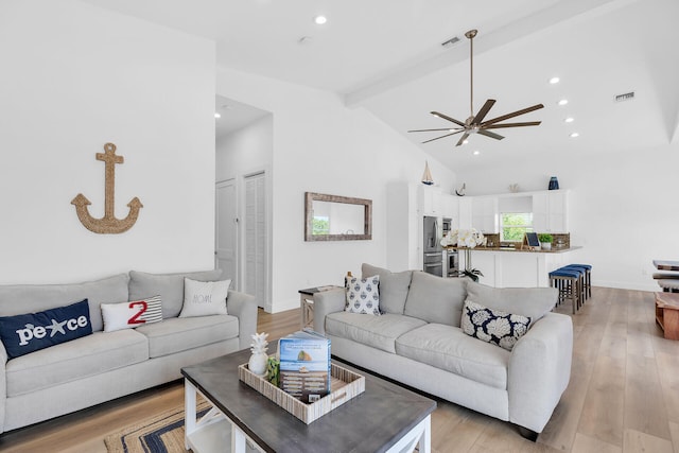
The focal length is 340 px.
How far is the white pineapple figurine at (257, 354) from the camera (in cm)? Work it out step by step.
Edge pixels: (262, 332), (256, 375)
Real size ≈ 22.9 cm
Size in pixels = √((262 − 256)² + (375 − 332)²) = 43 px
Distance from the camera = focal length × real size / size in pixels = 340 × 22.9 / 43 = 181.1 cm
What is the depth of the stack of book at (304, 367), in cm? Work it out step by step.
Edge pixels: (304, 331), (304, 402)
Real size ≈ 33.5 cm
Size in pixels = 402 − 331 = 71 px
Distance from the camera = focal length × real size / size in pixels = 340 × 33.5 / 71 = 160.4 cm
